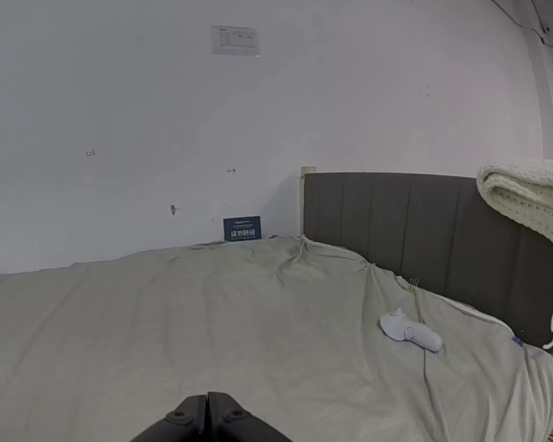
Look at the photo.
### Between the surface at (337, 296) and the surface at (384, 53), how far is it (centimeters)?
157.7 cm

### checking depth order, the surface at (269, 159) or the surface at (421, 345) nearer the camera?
The surface at (421, 345)

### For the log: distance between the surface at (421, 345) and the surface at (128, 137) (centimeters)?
121.7 cm

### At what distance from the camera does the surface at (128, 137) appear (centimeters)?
107.5 cm

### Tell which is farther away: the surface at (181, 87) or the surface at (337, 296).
The surface at (181, 87)

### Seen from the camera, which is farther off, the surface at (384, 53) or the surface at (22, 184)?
The surface at (384, 53)

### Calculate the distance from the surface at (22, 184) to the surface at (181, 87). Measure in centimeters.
81.2 cm

